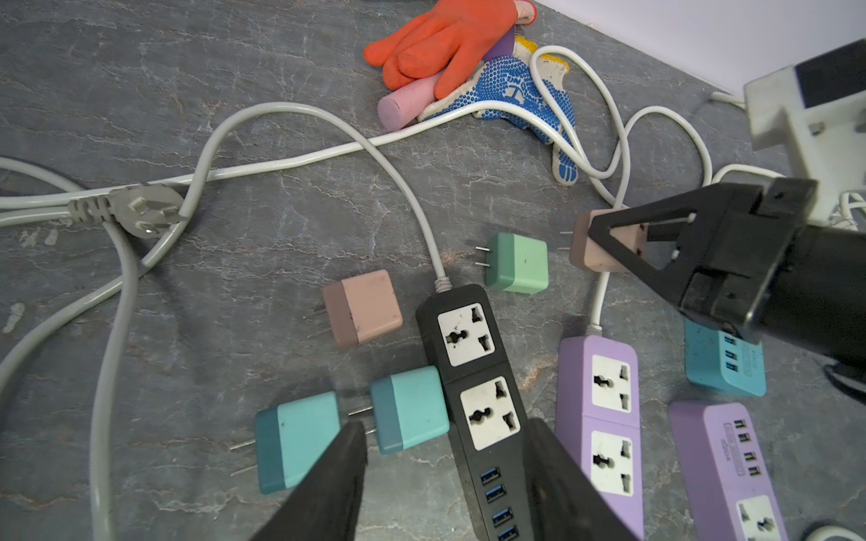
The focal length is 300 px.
1. If a person looks straight into the lens, is the pink plug at (581, 248) on their right side relative to the boxy turquoise plug at (409, 409)?
no
2. If you edit the photo so the boxy turquoise plug at (409, 409) and the pink plug at (581, 248) trade places, would the pink plug at (581, 248) then be on the left or right of the boxy turquoise plug at (409, 409)?
left
3. If y grows downward from the top of the photo, does the pink plug at (581, 248) have a bigger y than the black power strip?
no
